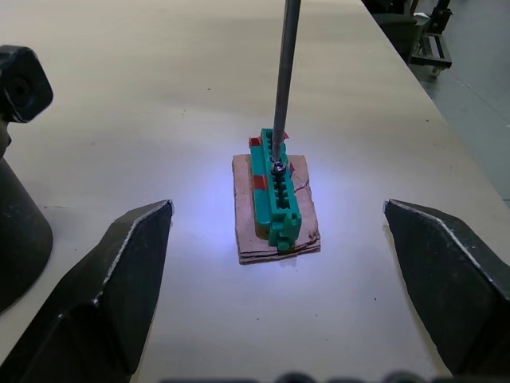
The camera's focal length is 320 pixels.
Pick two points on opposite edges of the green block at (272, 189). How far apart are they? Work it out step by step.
True size ≈ 1.3 cm
Endpoints: (253, 191), (293, 188)
Apparent size = √((293 − 253)² + (191 − 188)²) = 40 px
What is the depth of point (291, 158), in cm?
12.8
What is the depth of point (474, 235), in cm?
6.9
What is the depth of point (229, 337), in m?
0.082
